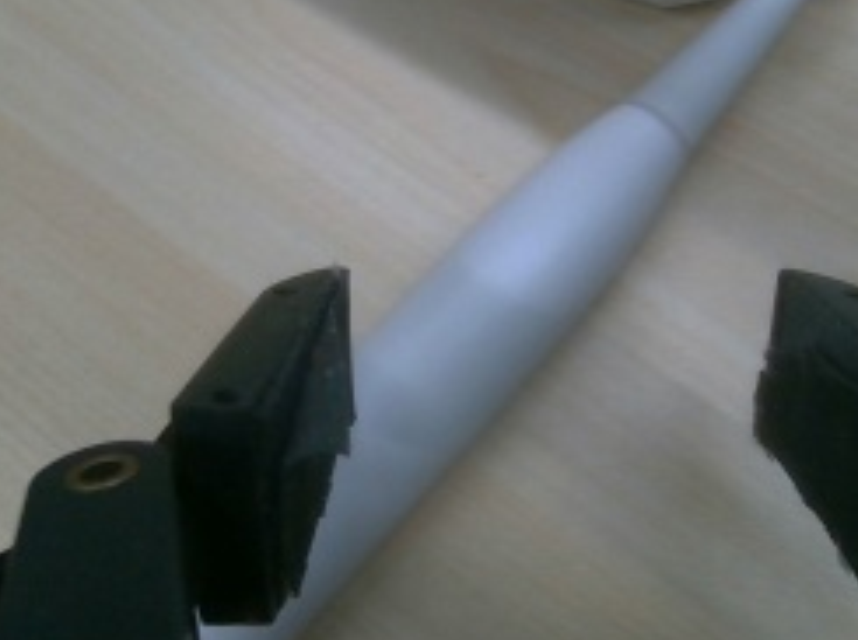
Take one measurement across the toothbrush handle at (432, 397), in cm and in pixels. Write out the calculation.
True span ~ 2.7 cm
Opposite edges: (364, 338), (475, 435)
Apparent span = sqrt((475 - 364)**2 + (435 - 338)**2) = 147 px
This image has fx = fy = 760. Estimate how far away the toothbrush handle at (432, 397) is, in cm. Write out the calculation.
Depth = focal length * true span / apparent span = 760 * 2.7 / 147 = 14.0 cm
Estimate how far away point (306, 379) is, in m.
0.079
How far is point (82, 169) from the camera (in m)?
0.163
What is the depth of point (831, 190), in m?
0.148
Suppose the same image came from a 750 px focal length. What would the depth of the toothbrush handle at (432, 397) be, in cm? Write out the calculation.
Depth = focal length * true span / apparent span = 750 * 2.7 / 147 = 13.8 cm
